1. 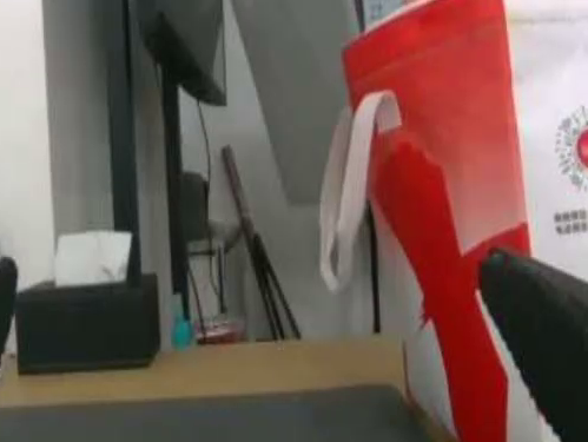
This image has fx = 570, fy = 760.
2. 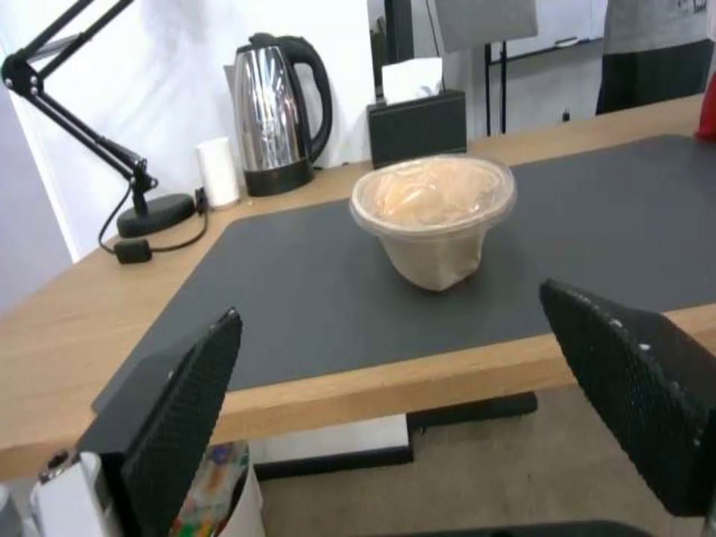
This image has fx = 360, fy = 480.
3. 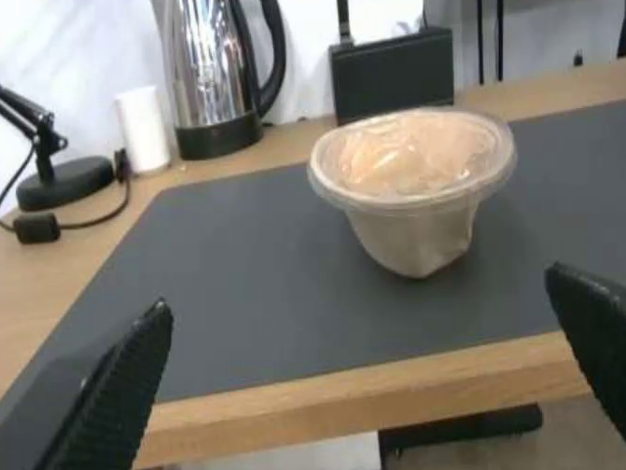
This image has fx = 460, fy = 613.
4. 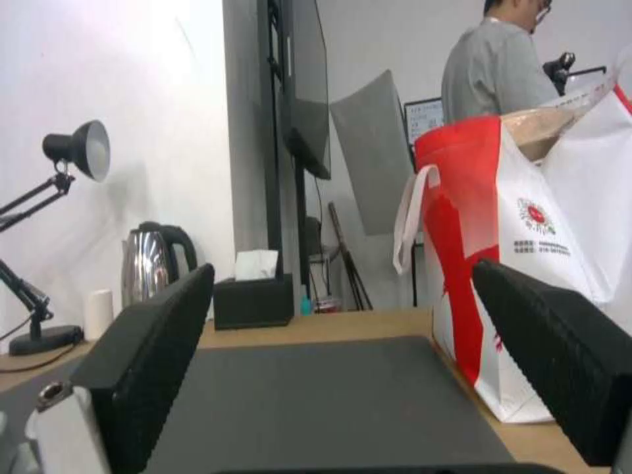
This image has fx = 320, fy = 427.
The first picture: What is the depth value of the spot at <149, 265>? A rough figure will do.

roughly 51 inches

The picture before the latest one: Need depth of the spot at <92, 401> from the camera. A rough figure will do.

roughly 3 inches

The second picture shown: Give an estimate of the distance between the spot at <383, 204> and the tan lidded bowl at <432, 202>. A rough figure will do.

roughly 2 inches

